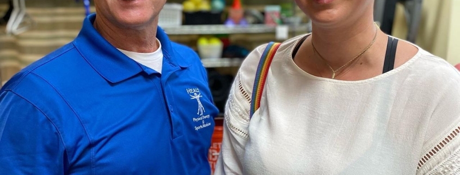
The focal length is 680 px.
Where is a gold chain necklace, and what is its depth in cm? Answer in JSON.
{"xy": [351, 60], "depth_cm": 115.6}
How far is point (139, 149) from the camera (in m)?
1.23
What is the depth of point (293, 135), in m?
1.16
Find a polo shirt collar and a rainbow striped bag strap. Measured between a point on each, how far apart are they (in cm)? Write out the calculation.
Polo shirt collar: at (114, 57), depth ≈ 126.7 cm
Rainbow striped bag strap: at (262, 76), depth ≈ 125.2 cm
Offset across the image ≈ 27.9 cm
Depth offset = 126.7 - 125.2 = 1.5 cm
Total distance = √(offset across the image² + depth offset²) = √(27.9² + 1.5²) = 27.9 cm
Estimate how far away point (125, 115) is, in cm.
122.7
